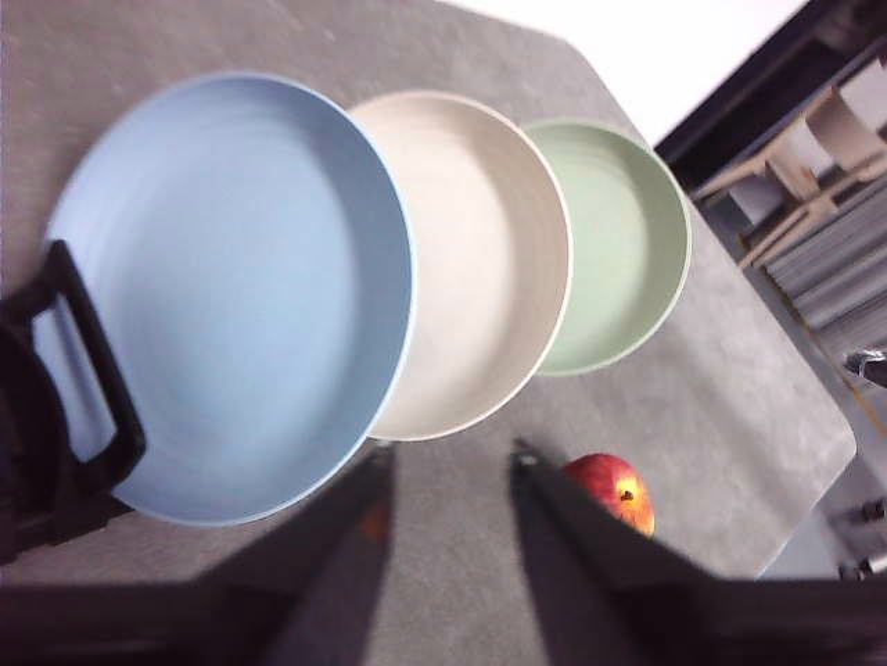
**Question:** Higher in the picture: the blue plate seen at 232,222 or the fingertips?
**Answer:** the blue plate seen at 232,222

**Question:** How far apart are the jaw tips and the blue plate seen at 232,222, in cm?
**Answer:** 22.4 cm

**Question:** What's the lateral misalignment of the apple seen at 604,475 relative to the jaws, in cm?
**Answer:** 10.1 cm to the right

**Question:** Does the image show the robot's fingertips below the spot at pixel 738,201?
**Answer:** yes

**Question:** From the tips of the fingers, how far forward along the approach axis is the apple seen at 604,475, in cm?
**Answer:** 24.9 cm

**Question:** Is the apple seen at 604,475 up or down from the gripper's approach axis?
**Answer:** down

